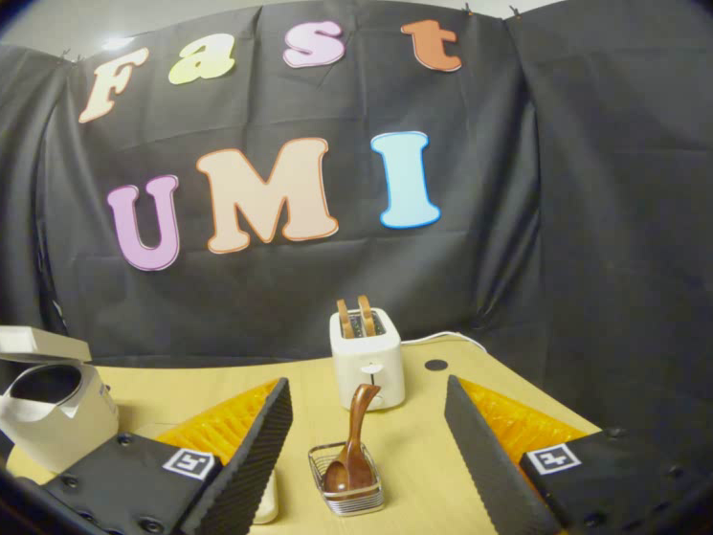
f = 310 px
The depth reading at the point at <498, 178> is 0.807 m.
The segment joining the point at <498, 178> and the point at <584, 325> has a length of 0.565 m.
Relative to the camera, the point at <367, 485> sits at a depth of 0.267 m.
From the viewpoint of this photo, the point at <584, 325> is 0.708 m away.
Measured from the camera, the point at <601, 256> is 0.643 m away.
